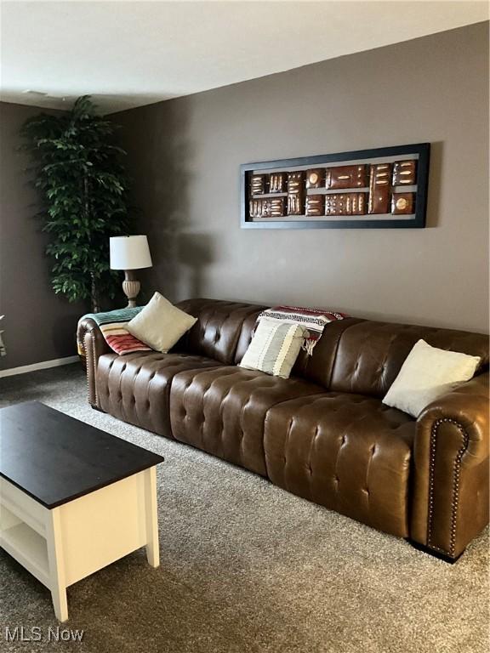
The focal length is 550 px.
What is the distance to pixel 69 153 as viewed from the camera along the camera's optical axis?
4590 mm

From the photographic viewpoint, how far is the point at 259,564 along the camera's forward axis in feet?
7.41

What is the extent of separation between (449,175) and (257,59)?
1403mm

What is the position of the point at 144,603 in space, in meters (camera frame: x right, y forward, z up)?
(-0.37, 2.03, -1.02)

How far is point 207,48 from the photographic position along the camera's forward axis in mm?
3201

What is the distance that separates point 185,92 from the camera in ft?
14.3

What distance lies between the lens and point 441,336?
293 cm

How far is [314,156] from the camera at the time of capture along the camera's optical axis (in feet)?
12.0

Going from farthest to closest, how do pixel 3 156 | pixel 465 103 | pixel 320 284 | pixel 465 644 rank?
pixel 3 156, pixel 320 284, pixel 465 103, pixel 465 644

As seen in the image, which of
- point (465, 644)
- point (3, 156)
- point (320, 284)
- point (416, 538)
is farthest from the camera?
point (3, 156)

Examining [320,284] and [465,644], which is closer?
[465,644]

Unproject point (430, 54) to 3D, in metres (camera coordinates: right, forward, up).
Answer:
(1.03, 3.05, 1.51)

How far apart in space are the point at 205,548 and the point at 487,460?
1256 millimetres

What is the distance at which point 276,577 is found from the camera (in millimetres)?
2174

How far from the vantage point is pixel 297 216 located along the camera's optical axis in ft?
12.6

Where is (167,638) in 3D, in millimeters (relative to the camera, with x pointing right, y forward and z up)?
(-263, 1859, -1057)

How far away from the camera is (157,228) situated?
4996 millimetres

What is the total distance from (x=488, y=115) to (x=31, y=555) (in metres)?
3.00

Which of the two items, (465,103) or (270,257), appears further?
(270,257)

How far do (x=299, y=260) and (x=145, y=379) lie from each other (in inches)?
53.6

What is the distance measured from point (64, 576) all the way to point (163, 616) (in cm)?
38

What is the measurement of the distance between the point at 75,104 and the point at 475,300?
11.7 feet

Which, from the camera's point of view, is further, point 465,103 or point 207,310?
point 207,310
